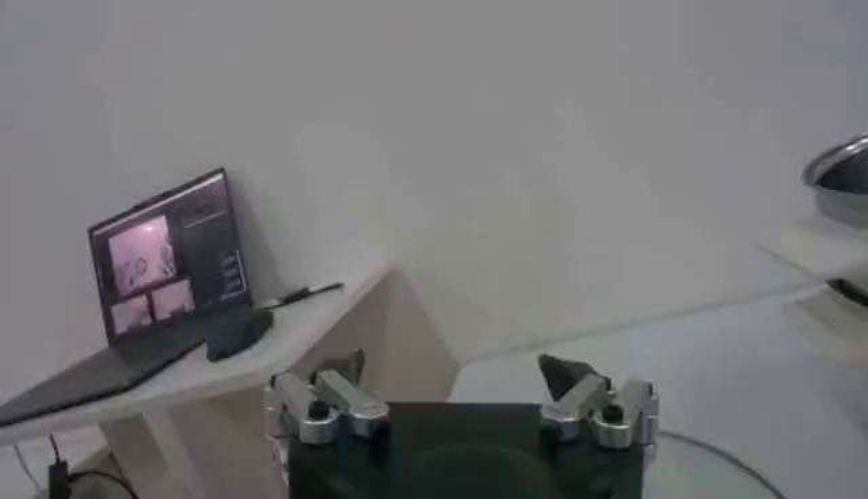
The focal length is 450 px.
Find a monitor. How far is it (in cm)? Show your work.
Location: (164, 248)
Edges: (151, 199), (184, 317)
Size in pixels = √((184 - 151)² + (317 - 199)²) = 123 px
Real size ≈ 23.8 cm
Distance from the camera = focal length × real size / size in pixels = 450 × 23.8 / 123 = 87.1 cm
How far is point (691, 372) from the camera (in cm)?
51.7
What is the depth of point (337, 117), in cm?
72.6
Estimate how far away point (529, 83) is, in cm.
63.1
